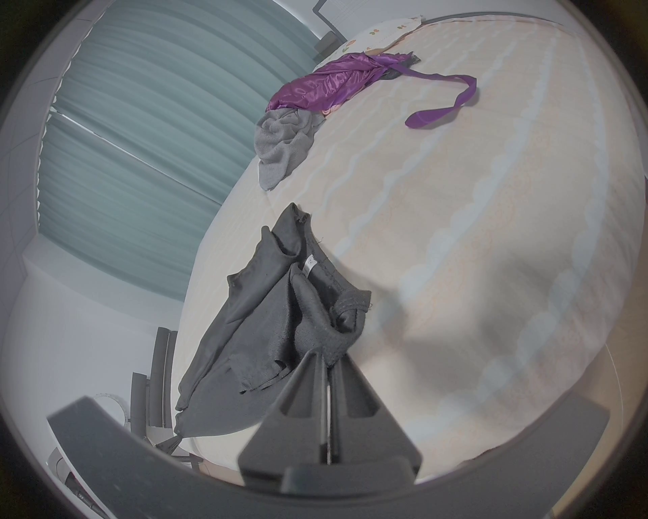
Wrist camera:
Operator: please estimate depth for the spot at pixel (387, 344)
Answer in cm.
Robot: About 10.4 cm.
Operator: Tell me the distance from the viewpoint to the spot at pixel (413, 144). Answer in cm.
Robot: About 15.0 cm.
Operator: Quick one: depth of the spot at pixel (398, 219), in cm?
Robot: About 13.5 cm.
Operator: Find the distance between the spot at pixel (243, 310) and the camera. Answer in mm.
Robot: About 228 mm.
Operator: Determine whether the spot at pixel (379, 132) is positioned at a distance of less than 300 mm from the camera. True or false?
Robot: True.
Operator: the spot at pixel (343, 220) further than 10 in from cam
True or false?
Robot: False.
